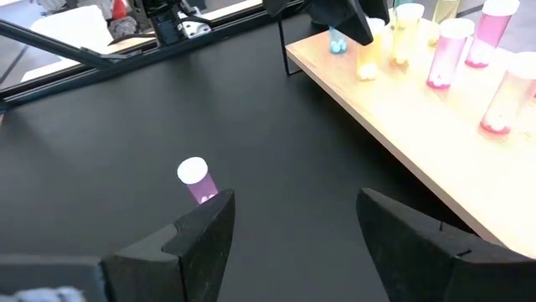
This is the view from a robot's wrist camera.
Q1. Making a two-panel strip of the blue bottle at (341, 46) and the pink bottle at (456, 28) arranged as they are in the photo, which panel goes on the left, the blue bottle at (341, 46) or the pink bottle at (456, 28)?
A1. The blue bottle.

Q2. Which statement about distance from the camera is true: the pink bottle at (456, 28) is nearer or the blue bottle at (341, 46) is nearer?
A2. The pink bottle is nearer.

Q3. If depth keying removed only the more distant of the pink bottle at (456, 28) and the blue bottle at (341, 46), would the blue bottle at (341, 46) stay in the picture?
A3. No.

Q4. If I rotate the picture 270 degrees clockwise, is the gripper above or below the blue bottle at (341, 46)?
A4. Below.

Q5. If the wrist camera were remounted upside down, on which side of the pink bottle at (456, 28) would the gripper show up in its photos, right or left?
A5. Right.

